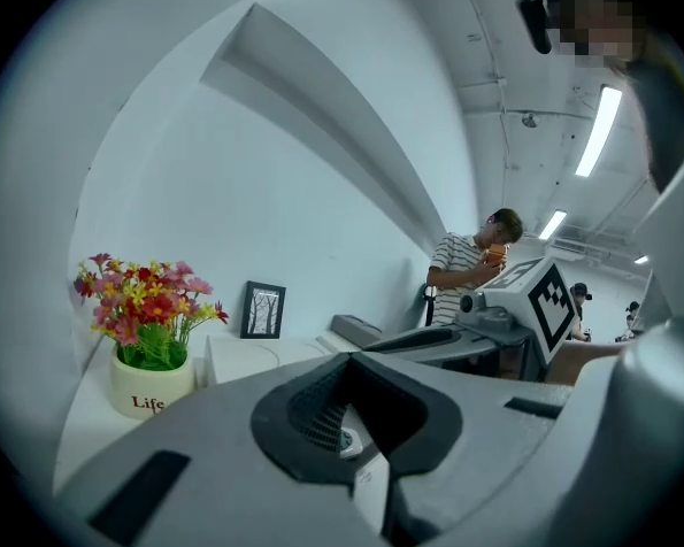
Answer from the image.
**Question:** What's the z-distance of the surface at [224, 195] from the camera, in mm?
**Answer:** 347 mm

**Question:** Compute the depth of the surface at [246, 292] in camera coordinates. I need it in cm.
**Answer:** 42.8 cm

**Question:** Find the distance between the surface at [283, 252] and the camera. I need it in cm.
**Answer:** 49.2 cm

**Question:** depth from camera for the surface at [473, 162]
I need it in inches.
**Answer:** 70.1 in

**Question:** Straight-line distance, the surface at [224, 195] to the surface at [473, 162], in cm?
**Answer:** 285.8 cm

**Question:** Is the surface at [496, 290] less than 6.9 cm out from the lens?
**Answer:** No

